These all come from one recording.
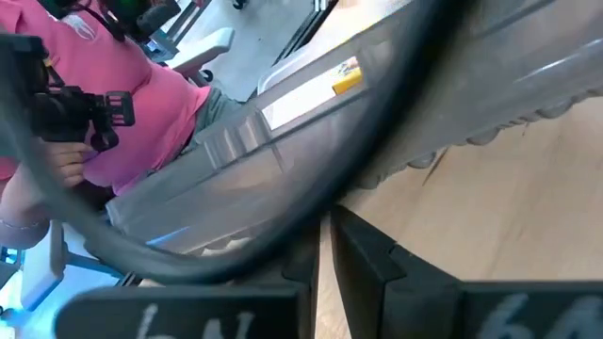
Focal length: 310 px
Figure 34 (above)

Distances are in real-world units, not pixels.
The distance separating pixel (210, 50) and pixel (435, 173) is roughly eight hundred thirty-nine millimetres.
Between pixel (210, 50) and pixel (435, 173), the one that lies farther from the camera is pixel (210, 50).
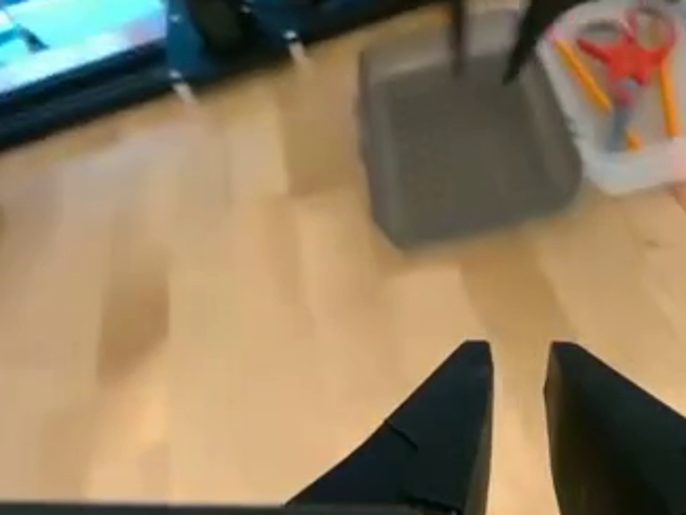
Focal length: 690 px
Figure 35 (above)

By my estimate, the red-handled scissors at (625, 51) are four hundred ninety-three millimetres from the camera.
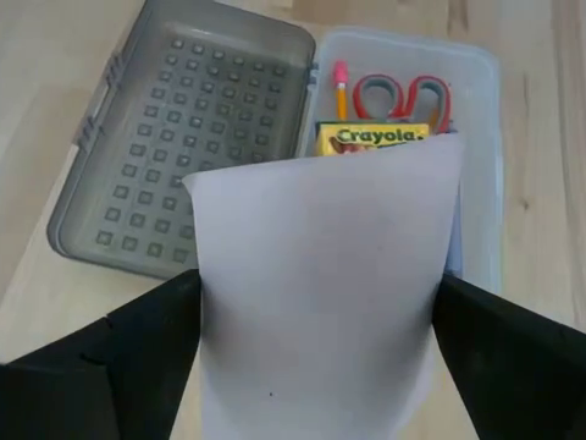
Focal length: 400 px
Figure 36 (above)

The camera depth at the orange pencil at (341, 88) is three hundred twenty-five millimetres.
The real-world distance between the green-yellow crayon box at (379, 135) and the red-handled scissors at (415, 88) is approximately ninety-two millimetres.
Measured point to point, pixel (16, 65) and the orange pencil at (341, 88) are two hundred seventy-three millimetres apart.
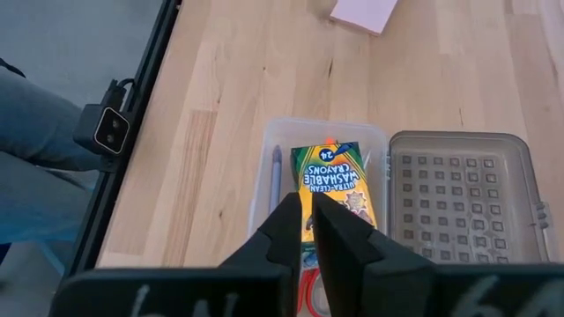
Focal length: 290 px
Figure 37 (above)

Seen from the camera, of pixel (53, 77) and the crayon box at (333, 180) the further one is pixel (53, 77).
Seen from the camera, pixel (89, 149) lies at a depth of three hundred eleven millimetres.
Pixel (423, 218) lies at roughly three hundred eleven millimetres from the camera.
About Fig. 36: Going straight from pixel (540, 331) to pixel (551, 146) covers three hundred three millimetres.
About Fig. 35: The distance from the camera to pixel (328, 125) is five hundred fifty-six millimetres.
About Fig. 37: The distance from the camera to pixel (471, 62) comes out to three hundred eighty-four millimetres.
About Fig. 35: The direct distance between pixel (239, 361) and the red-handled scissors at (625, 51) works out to three hundred fifty-nine millimetres.
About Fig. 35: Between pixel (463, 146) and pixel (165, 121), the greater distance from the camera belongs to pixel (165, 121).
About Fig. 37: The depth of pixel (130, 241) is three hundred fifteen millimetres.
